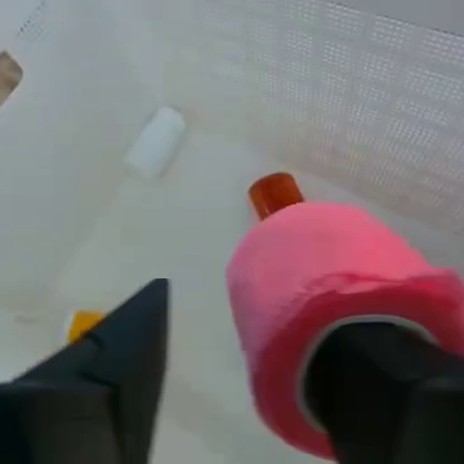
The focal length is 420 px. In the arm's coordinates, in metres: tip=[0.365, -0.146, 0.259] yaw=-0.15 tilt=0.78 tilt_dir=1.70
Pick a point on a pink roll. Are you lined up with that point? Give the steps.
Pink roll: pixel (346, 309)
Going straight down, the gripper lands at: (300, 370)
Offset right in the image ≈ 0.023 m
Offset up in the image ≈ -0.008 m, after correcting for the viewing angle (in raw pixels, the point is above the landing spot)
Image right, in the arm's axes = (cos(yaw), sin(yaw)) = (cos(-0.15), sin(-0.15)) = (0.989, -0.149)
Image up, in the arm's axes = (-sin(yaw), cos(yaw)) = (0.149, 0.989)
Move = offset right × image right + offset up × image up = 0.023 × (0.989, -0.149) + (-0.008) × (0.149, 0.989) = (0.022, -0.011) m
Target = tip + move = (0.365, -0.146) + (0.022, -0.011) = (0.387, -0.157) m
Distance to move = √(0.022² + (-0.011)²) = 0.025 m
Lined up (within 0.02 m)? 0.025 ≥ 0.02, so no
